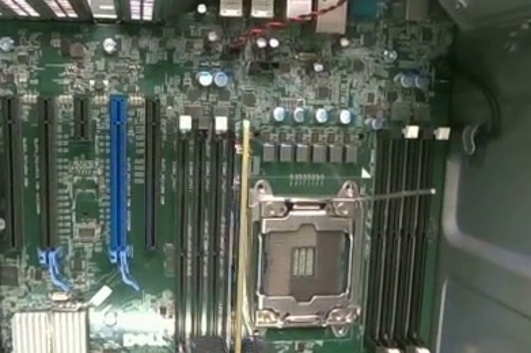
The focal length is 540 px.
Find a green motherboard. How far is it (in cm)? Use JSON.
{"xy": [109, 125], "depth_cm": 32.0}
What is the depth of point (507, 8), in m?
0.242
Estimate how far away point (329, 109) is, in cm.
33.3
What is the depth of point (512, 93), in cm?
29.0
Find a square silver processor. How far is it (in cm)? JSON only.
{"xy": [311, 236], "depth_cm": 34.0}
